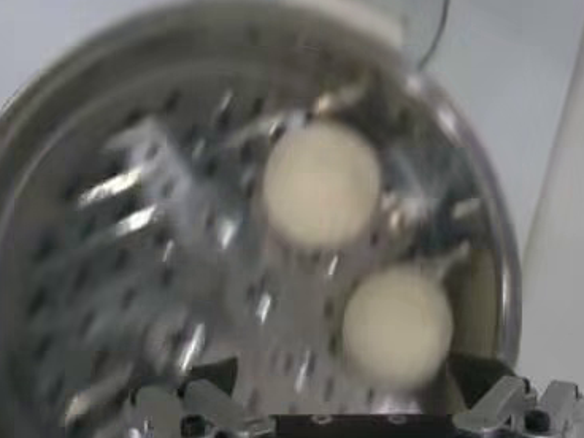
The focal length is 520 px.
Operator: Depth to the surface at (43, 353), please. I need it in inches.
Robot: 11.3 in.
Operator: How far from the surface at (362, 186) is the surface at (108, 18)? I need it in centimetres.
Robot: 30.2 cm.
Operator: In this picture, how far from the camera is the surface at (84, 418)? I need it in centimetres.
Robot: 28.9 cm.
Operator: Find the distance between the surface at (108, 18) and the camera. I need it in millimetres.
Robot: 471 mm.
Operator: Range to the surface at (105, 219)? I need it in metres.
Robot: 0.307 m.
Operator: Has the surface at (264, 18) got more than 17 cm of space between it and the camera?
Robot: Yes.
